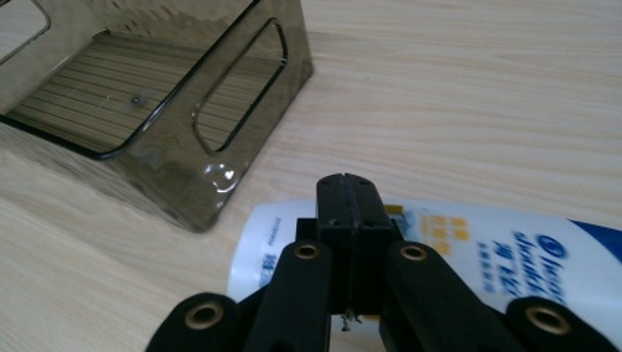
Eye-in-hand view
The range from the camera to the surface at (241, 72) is 25.4 centimeters.
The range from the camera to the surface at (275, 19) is 17.7 centimeters.
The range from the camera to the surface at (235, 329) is 5.3 centimeters.
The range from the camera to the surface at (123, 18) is 30.2 centimeters.
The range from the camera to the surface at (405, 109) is 20.4 centimeters.
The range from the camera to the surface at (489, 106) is 19.3 centimeters.
